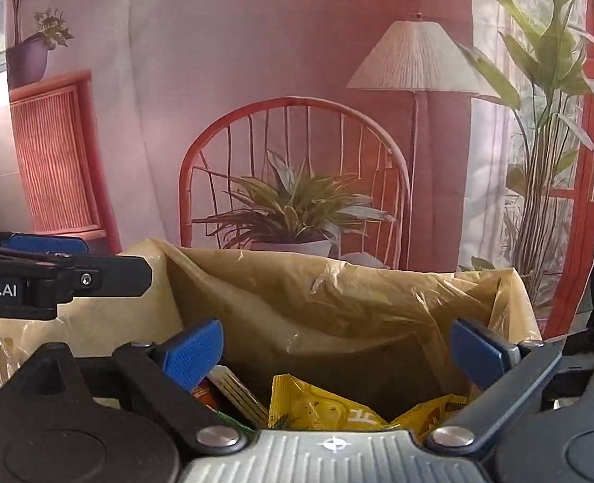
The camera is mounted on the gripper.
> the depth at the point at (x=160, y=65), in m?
0.572 metres
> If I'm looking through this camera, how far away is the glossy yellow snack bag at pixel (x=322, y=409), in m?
0.234 metres
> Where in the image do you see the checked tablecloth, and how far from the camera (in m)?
checked tablecloth not visible
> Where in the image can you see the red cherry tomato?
red cherry tomato not visible
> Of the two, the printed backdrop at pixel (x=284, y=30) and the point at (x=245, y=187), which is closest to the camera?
the printed backdrop at pixel (x=284, y=30)
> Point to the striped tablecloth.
not in the image
